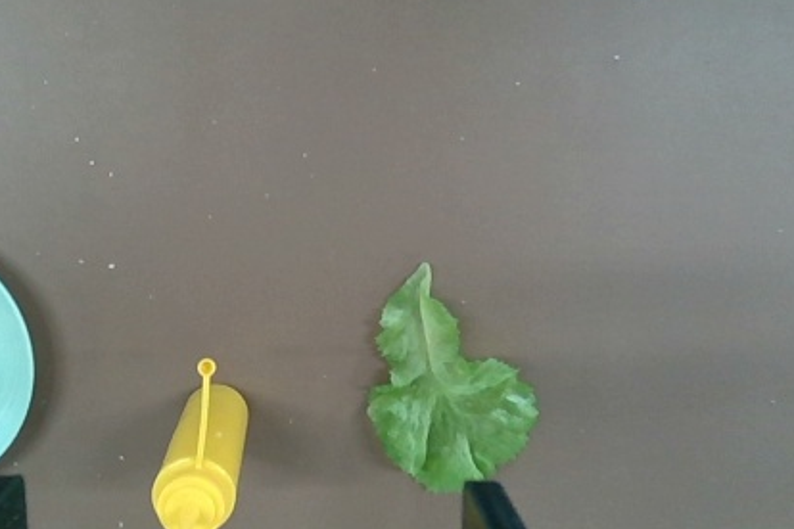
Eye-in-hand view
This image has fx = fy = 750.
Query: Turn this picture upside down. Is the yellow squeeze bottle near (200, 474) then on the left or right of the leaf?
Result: right
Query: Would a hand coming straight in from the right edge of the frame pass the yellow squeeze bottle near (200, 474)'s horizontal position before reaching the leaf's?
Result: no
